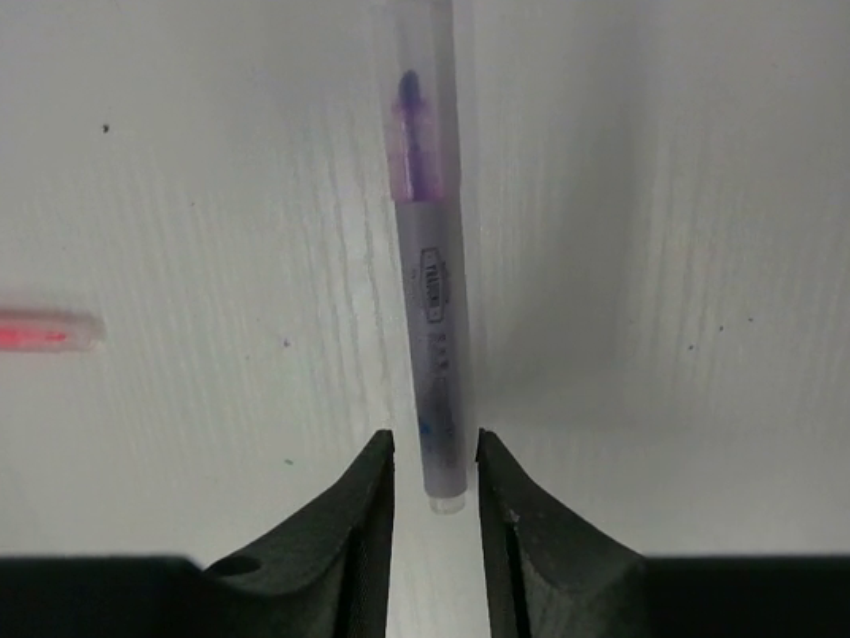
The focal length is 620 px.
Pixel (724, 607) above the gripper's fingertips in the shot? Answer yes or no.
No.
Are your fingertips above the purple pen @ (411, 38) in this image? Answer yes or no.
No.
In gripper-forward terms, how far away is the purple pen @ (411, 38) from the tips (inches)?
Something like 2.2 inches.
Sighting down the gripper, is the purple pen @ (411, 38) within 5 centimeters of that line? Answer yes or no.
no
